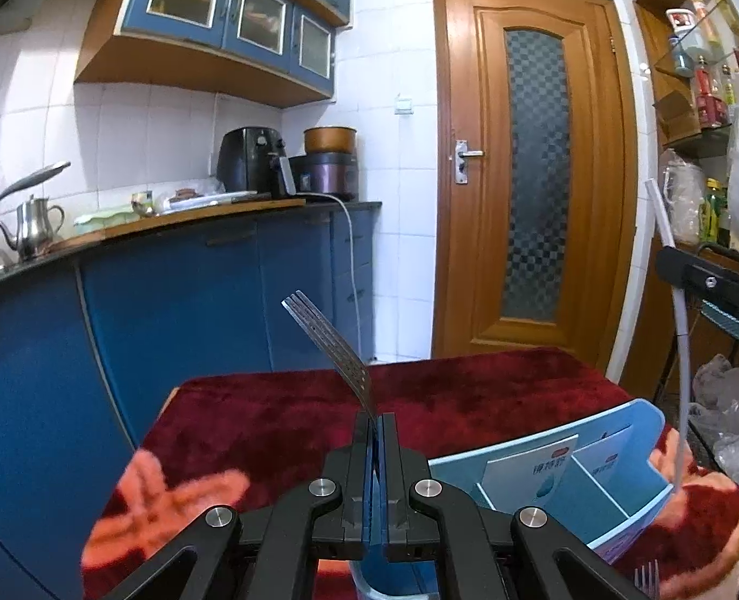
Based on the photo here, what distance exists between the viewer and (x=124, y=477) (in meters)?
0.202

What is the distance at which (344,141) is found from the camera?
4.110 ft

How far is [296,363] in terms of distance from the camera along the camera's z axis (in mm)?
1010

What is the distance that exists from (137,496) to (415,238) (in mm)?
1376

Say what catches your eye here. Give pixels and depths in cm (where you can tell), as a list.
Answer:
- steel fork [331,352]
- blue organizer box [618,451]: 15.6 cm

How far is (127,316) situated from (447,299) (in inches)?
45.61

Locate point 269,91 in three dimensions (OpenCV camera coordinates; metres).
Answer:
(-0.426, -0.897, 1.174)

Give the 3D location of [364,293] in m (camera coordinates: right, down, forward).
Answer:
(-0.024, -0.027, 1.460)

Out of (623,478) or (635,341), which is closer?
(623,478)

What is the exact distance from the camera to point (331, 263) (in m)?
1.150

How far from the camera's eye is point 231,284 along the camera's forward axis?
2.367 feet

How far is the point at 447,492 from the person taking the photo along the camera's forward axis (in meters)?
0.072

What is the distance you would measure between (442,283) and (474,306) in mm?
166

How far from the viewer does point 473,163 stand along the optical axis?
1172 mm

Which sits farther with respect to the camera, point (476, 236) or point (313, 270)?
point (476, 236)

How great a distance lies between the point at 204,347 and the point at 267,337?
0.745 ft

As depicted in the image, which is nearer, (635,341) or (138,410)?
(138,410)

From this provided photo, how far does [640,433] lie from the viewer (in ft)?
0.479
